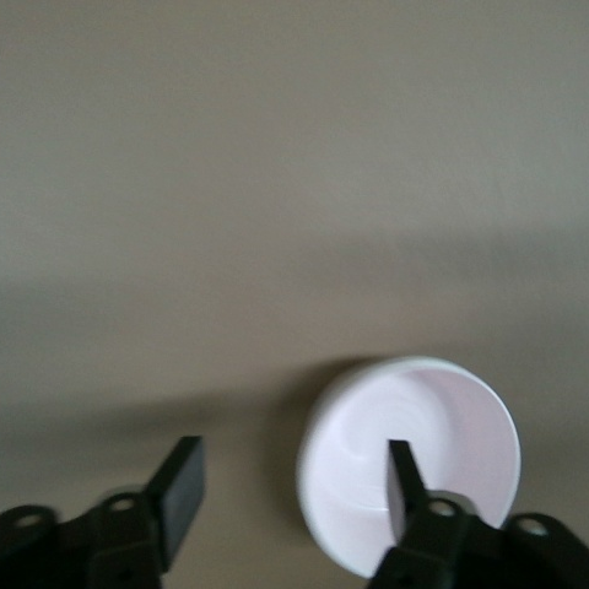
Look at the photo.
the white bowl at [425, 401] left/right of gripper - right
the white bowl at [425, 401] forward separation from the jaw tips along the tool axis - 0.104 meters
